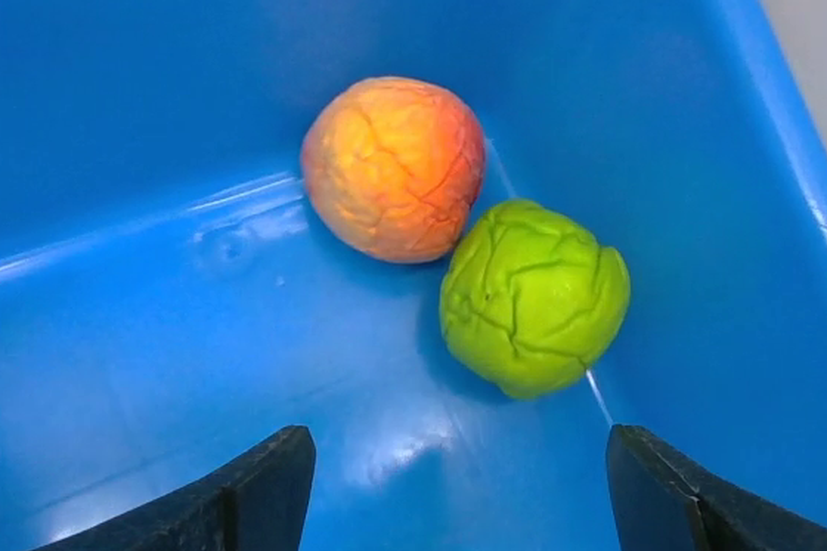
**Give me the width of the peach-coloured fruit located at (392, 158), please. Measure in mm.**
62 millimeters.

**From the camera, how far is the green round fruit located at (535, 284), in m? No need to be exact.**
0.21 meters.

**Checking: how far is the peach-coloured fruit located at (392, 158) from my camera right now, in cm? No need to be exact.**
21 centimeters.

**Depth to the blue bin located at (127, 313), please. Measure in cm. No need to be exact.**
23 centimeters.

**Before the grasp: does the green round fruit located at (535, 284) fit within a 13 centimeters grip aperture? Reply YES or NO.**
YES.

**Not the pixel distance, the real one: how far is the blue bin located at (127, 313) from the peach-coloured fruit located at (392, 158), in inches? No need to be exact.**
4 inches.

